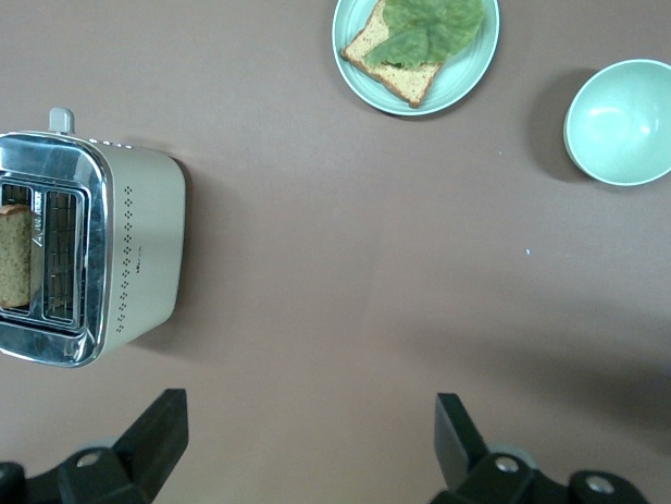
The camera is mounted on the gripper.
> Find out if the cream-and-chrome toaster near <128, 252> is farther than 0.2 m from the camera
yes
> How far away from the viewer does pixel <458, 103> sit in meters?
0.535 m
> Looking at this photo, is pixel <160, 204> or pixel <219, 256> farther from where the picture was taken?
pixel <219, 256>
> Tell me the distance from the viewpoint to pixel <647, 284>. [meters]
0.530 m
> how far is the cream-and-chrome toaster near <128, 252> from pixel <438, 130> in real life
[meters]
0.404 m
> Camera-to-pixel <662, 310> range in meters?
0.531 m
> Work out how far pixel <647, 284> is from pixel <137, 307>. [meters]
0.642 m
